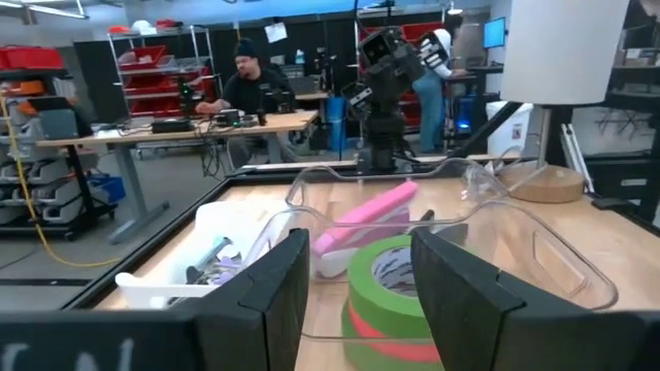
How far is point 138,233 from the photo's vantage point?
9.017 feet

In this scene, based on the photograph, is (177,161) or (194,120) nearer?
(194,120)

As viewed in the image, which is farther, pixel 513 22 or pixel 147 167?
pixel 147 167

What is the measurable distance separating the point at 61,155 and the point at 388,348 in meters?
3.373

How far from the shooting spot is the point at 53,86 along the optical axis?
2.555 m

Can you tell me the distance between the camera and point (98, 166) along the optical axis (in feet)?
10.936

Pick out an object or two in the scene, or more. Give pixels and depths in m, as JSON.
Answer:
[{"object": "table", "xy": [233, 128], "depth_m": 2.216}]

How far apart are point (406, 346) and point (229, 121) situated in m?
2.350

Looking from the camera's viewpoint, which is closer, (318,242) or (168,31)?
(318,242)

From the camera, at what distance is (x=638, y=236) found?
0.460 metres

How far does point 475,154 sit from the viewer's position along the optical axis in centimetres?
77.2

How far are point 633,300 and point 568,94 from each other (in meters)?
0.337

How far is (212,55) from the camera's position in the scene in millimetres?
4371

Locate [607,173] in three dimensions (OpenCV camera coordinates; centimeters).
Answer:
(57.5, -3.2, 68.9)

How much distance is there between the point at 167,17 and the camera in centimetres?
428.6

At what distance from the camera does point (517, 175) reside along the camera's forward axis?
62.2 cm

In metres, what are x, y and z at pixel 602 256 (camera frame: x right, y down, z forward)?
(0.347, 0.086, 0.424)

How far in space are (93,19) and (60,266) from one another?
3511 millimetres
